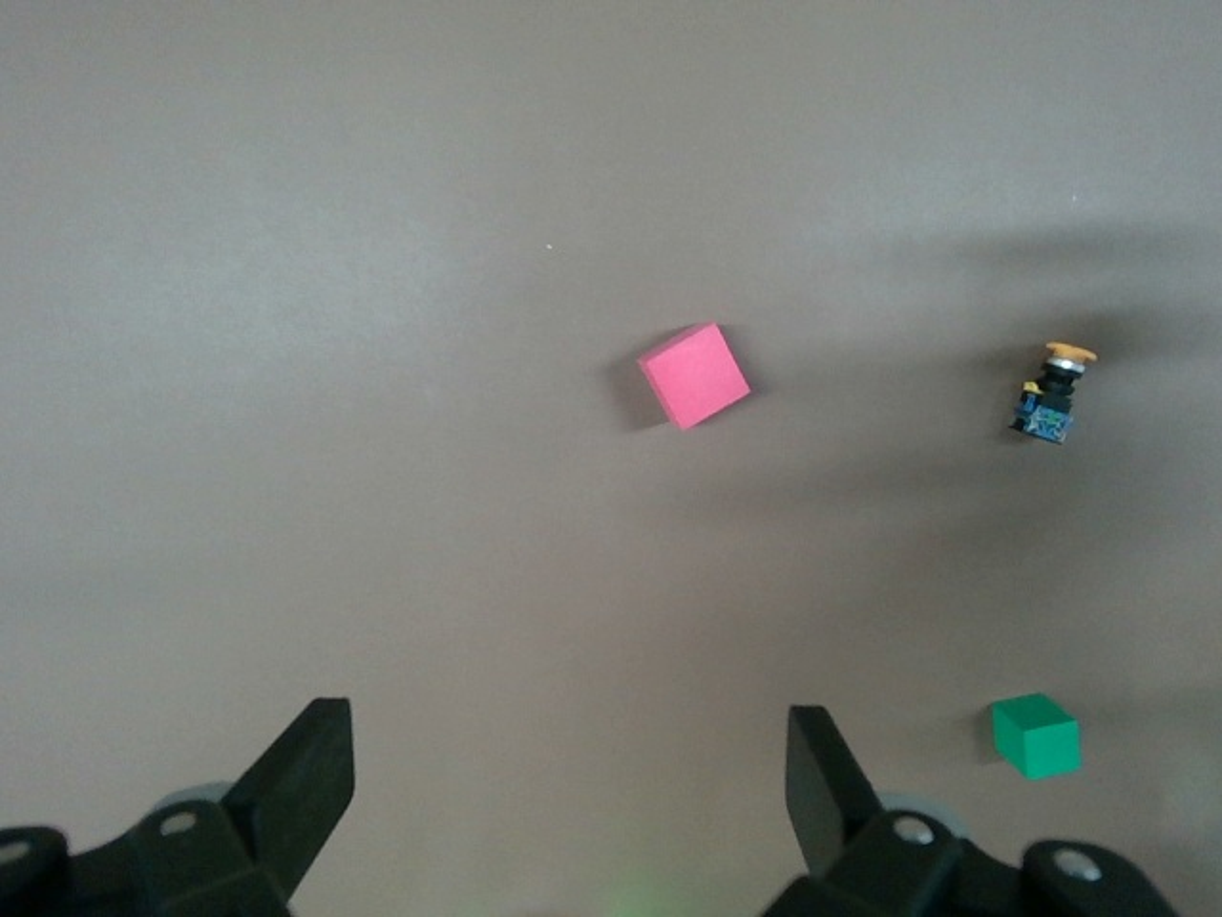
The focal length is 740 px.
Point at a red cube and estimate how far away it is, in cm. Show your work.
Pixel: (690, 377)
Edges: (674, 337), (715, 414)
Size in the image = √((715 - 674)² + (414 - 337)²) = 87 px
Actual size ≈ 6.5 cm
Distance = focal length · actual size / size in the image = 740 · 6.5 / 87 = 55.3 cm
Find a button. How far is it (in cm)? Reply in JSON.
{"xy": [1051, 394], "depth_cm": 60.7}
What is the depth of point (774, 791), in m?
0.69
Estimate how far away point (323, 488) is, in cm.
60.4
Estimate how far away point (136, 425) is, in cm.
58.3
